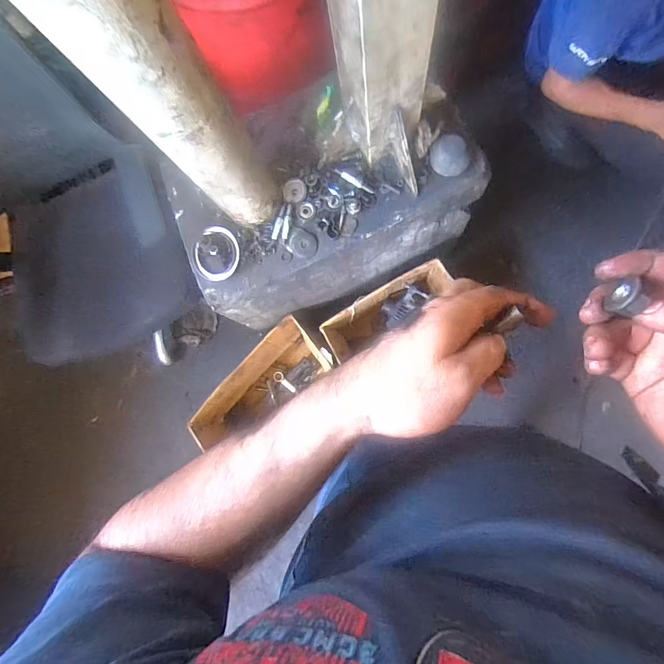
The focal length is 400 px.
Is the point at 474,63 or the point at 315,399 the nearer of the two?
the point at 315,399

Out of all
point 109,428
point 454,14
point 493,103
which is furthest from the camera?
point 109,428

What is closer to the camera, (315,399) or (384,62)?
(315,399)

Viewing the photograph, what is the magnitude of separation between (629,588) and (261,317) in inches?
35.10

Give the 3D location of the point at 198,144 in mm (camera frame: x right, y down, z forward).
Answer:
(-166, -234, 500)

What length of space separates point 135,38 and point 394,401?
38.1 cm

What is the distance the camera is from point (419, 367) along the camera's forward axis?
0.691 ft

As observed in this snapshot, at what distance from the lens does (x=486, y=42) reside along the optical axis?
1128 millimetres

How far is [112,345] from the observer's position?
145.2 cm

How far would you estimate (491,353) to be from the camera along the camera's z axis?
22.8 cm

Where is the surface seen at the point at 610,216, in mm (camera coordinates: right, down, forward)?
(837, -346, 1203)

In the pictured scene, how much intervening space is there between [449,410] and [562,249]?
50.22 inches

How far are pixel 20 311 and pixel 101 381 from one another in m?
0.395

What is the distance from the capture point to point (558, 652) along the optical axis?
0.166 meters

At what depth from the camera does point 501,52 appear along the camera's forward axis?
45.10 inches

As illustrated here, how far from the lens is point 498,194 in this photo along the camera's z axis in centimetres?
126.8

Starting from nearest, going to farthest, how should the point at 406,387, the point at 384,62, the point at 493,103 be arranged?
the point at 406,387 < the point at 384,62 < the point at 493,103

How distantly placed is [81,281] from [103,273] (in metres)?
0.080

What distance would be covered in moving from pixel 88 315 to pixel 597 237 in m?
1.670

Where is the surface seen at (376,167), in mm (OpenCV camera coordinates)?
(83, -306, 743)

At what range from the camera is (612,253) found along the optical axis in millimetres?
1204

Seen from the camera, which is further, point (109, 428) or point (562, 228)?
point (109, 428)

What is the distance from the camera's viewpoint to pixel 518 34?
1.119m
